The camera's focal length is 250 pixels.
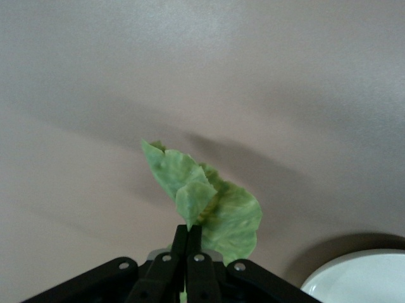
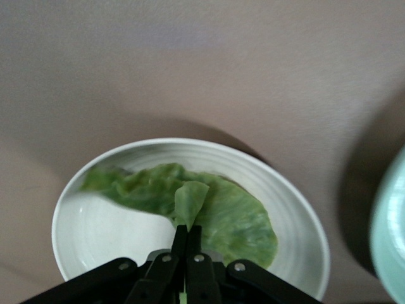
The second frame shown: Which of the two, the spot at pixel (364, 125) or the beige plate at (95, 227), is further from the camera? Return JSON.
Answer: {"result": "beige plate at (95, 227)"}
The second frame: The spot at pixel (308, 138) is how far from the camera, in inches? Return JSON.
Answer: {"result_in": 6.2}
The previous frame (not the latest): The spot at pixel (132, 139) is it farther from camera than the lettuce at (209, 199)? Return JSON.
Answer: {"result": true}
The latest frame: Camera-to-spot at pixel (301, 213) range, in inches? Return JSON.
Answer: {"result_in": 6.2}
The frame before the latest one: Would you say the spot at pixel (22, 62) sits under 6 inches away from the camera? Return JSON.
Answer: {"result": false}
